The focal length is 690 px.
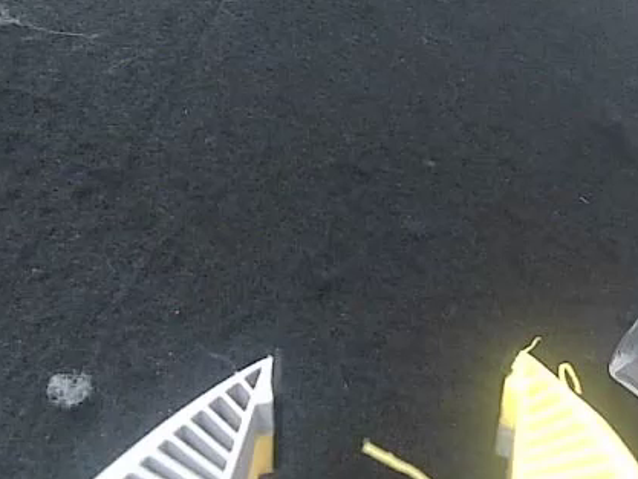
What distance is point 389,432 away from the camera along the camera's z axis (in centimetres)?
20.2

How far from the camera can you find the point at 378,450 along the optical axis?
200 millimetres

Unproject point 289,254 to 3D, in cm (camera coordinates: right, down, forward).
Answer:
(-1.0, 0.5, 23.1)

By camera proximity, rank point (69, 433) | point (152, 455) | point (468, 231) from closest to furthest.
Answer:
point (152, 455) → point (69, 433) → point (468, 231)

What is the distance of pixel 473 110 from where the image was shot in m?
0.293

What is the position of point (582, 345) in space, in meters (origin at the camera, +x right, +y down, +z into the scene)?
(0.091, 0.037, 0.235)

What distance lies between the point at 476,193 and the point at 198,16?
0.137m

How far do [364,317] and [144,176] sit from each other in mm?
89

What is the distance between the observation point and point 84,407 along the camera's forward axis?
0.194m

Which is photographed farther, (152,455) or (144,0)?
(144,0)

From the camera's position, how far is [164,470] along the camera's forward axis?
99 millimetres

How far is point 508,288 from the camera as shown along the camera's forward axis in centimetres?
24.5

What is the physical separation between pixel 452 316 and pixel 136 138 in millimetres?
126

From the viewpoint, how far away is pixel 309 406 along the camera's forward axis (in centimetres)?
20.2

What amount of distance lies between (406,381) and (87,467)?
95 millimetres

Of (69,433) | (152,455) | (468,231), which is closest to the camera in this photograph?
(152,455)

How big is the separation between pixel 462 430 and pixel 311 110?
136mm

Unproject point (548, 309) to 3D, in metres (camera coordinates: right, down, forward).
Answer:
(0.082, 0.025, 0.242)

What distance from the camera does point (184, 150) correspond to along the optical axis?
9.87 inches

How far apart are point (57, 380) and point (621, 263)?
0.200m

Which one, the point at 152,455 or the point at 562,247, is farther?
the point at 562,247

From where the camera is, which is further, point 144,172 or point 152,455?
point 144,172

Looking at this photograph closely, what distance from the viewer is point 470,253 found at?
0.823 ft
